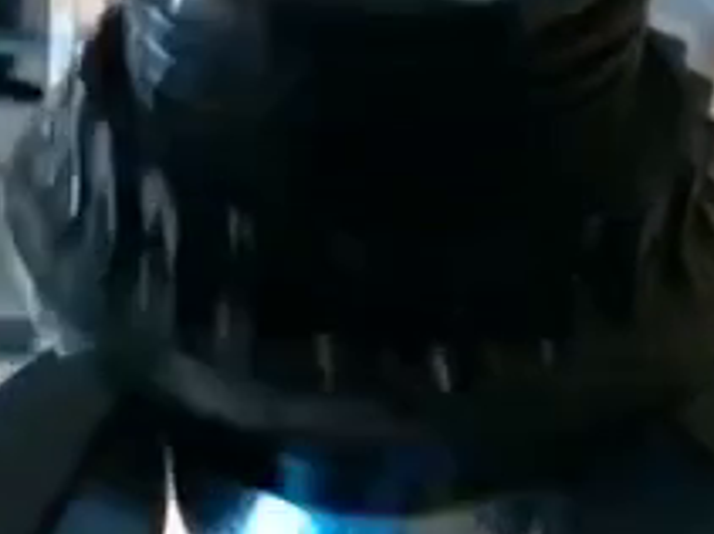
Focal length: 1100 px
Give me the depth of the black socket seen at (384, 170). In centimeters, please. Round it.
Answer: 7 centimeters
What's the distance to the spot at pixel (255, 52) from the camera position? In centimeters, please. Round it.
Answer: 7 centimeters
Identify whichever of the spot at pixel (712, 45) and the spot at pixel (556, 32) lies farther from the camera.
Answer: the spot at pixel (712, 45)
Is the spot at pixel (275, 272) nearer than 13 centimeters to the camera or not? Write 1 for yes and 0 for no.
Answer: 1
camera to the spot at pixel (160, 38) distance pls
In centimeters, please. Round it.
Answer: 7 centimeters
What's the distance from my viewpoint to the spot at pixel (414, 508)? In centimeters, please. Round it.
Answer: 8 centimeters
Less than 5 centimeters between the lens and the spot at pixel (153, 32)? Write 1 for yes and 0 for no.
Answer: 0
